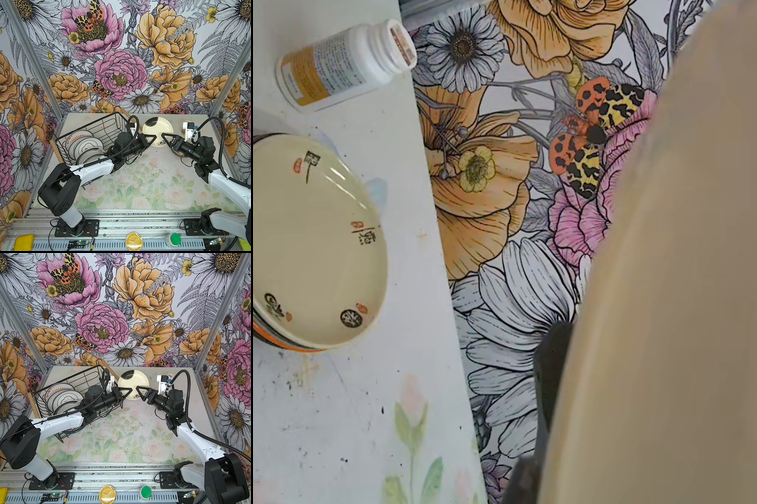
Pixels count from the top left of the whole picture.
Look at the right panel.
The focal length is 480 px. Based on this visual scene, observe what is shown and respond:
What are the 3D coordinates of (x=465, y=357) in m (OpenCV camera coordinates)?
(-0.050, 0.136, 0.710)

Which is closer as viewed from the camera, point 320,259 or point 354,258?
point 320,259

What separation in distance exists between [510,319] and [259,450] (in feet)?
1.244

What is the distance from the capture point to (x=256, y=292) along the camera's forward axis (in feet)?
1.071

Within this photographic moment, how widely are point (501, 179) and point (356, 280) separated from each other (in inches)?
12.08

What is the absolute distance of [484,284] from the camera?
2.286 ft

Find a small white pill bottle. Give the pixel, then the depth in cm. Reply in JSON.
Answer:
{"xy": [345, 67], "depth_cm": 40.2}

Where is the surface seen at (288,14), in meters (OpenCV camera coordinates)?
(-0.192, -0.203, 0.451)

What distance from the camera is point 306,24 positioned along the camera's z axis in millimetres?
469

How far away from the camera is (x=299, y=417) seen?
0.382 meters

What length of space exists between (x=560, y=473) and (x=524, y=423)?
0.638 meters

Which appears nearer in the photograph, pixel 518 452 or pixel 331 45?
pixel 331 45

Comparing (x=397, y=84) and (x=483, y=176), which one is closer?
(x=397, y=84)

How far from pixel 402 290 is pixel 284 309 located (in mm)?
184

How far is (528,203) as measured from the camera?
2.198ft

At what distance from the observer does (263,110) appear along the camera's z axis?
0.406 m

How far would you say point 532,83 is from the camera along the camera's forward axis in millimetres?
662

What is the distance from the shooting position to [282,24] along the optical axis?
1.449 feet
